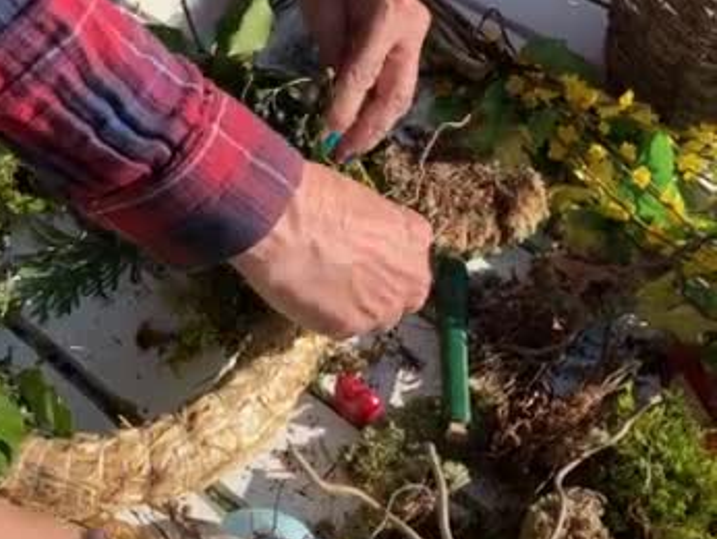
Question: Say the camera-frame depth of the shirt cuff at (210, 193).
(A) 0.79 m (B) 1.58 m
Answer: B

